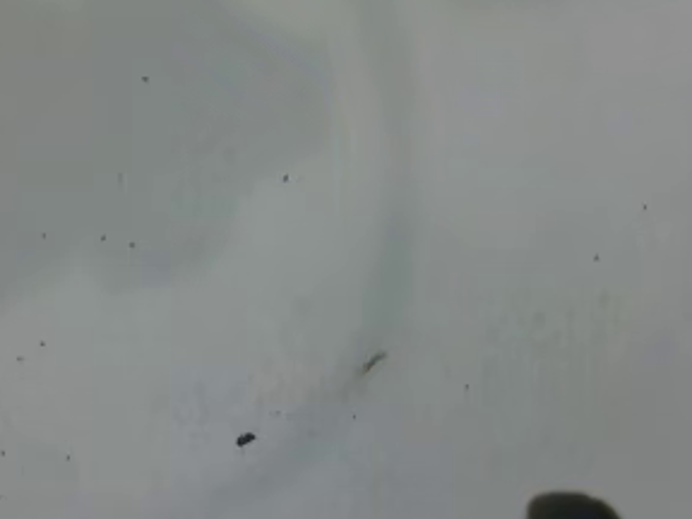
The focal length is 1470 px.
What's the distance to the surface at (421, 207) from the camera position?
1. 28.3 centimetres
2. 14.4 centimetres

1

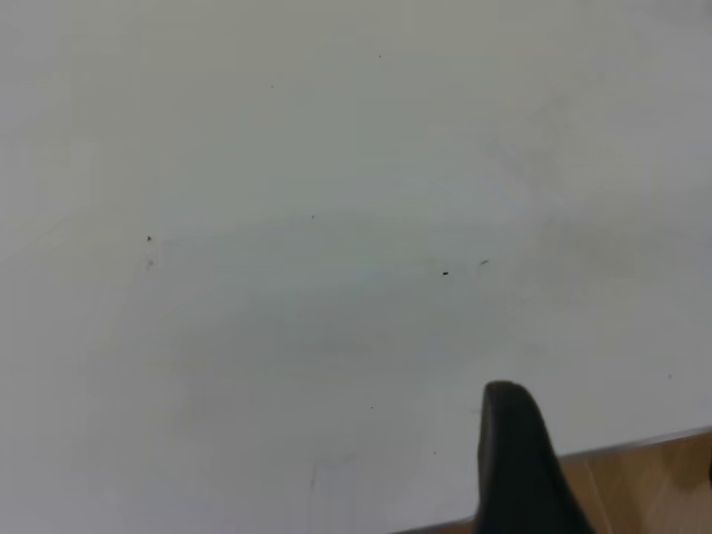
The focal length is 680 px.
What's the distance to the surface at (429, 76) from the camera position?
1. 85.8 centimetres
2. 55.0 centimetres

2

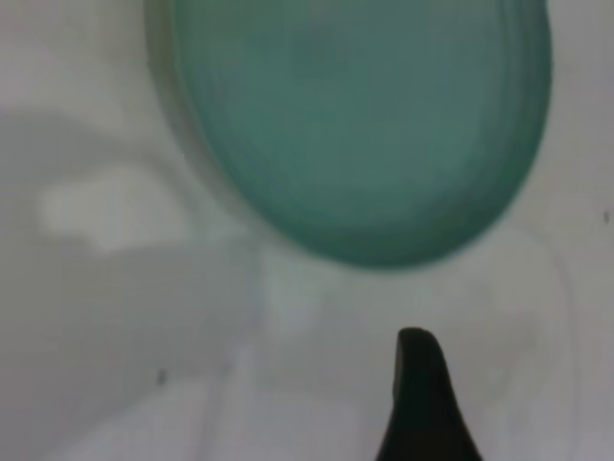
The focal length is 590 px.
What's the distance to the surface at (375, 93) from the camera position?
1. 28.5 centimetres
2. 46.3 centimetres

1

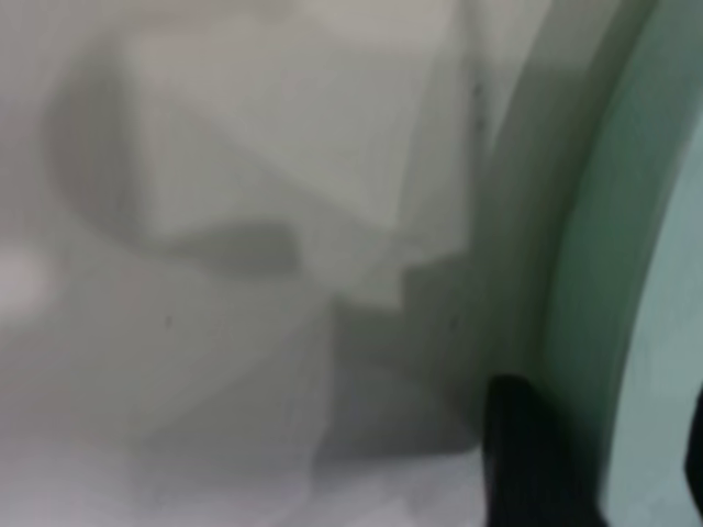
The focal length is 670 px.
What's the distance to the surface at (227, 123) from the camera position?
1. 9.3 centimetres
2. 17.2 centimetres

1

